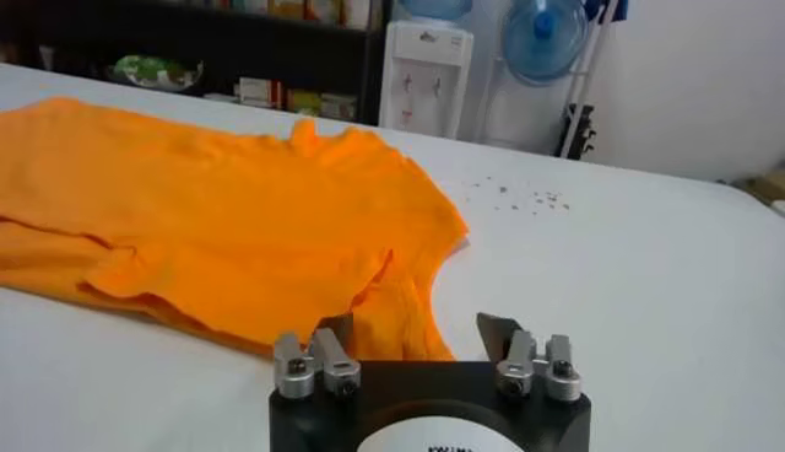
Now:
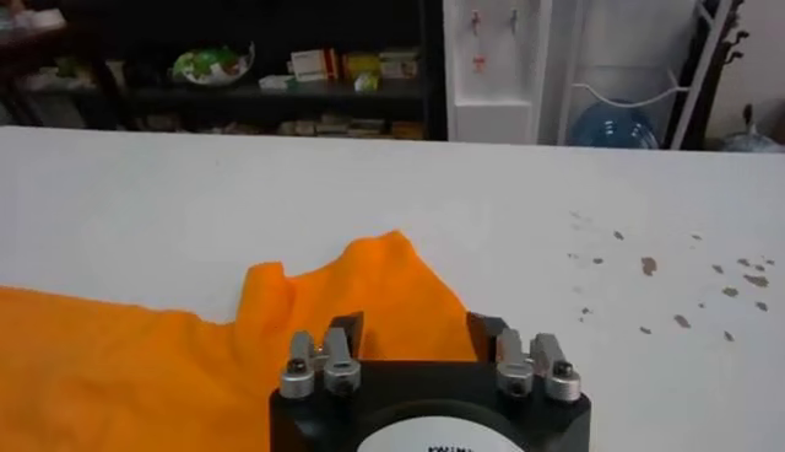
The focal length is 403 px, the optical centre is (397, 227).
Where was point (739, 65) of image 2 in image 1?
[591, 155]
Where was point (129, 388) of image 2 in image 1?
[195, 199]
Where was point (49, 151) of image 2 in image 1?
[55, 85]
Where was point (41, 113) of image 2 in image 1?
out of view
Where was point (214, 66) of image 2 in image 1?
[160, 73]
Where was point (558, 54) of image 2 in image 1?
[468, 123]
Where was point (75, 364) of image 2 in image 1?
[150, 187]
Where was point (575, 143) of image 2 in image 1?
hidden
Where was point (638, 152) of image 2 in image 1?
[506, 150]
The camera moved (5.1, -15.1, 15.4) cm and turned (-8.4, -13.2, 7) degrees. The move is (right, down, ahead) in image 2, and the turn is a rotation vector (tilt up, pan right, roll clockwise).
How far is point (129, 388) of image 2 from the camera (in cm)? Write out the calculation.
Match in image 1: (195, 199)
Lens distortion: small
With the camera's turn undone = (195, 199) rotated by (8.4, 13.2, -7) degrees = (293, 161)
Disparity in y = 161 - 388 = -227 px
Pixels from centre = 161 - 227 = -66 px
Depth = (focal length × move down - pixels from centre × move ahead) / disparity = (403 × (-15.1) - (-66) × 15.4) / (-227) = (-6085.3 - (-1016.4)) / (-227) = -5068.9 / (-227) = 22.3 cm
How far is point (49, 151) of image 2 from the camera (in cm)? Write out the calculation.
Match in image 1: (55, 85)
Lens distortion: small
With the camera's turn undone = (55, 85) rotated by (8.4, 13.2, -7) degrees = (162, 77)
Disparity in x = 162 - 49 = 113 px
Pixels from centre = 162 - 397 = -235 px
Depth = (focal length × move right - pixels from centre × move ahead) / disparity = (403 × 5.1 - (-235) × 15.4) / 113 = (2055.3 - (-3619)) / 113 = 5674.3 / 113 = 50.2 cm
